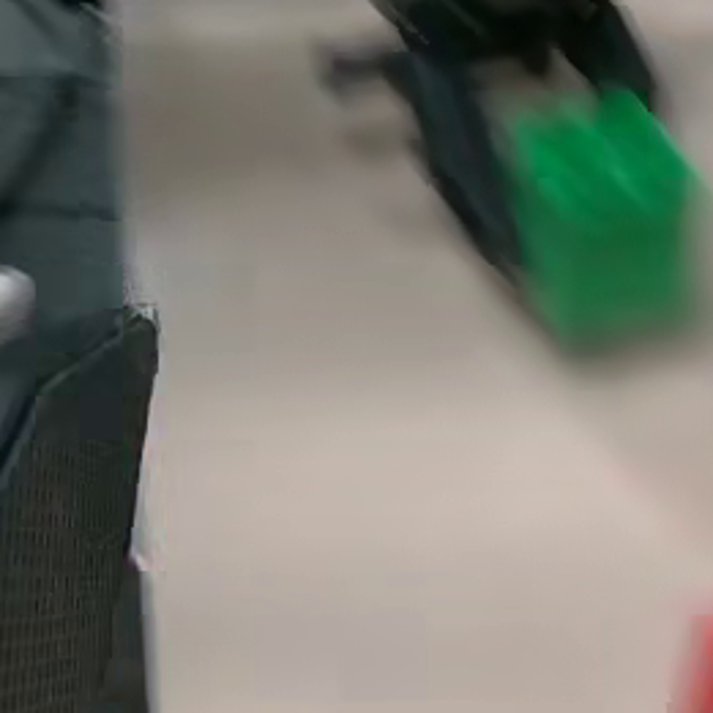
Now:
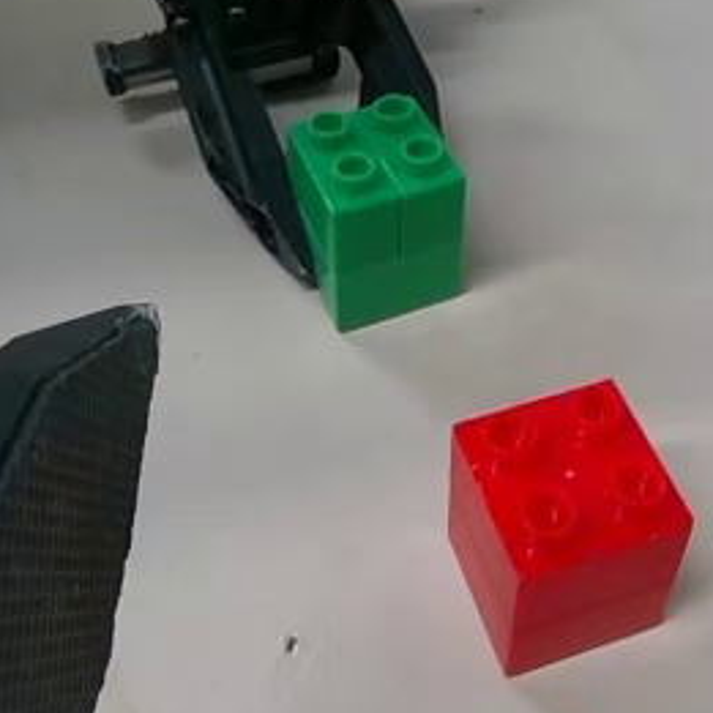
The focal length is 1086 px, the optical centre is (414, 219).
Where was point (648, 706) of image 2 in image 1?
out of view
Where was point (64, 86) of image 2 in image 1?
[303, 133]
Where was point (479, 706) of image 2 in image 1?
out of view
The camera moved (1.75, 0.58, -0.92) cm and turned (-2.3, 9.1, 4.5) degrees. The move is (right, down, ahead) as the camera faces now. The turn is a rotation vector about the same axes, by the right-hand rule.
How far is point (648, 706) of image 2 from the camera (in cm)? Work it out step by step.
Same point in image 1: out of view, so can't triangulate
Depth ≈ 18.0 cm
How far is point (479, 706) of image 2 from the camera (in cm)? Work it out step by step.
Same point in image 1: out of view, so can't triangulate
Depth ≈ 18.2 cm
